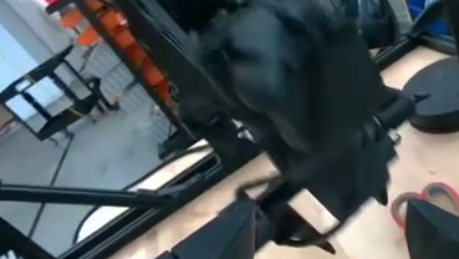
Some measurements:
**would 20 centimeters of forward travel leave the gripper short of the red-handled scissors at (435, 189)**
Yep

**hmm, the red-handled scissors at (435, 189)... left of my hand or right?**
Right

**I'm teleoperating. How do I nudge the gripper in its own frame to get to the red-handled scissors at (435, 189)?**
Right 14.5 centimeters, down 13.7 centimeters, forward 29.2 centimeters

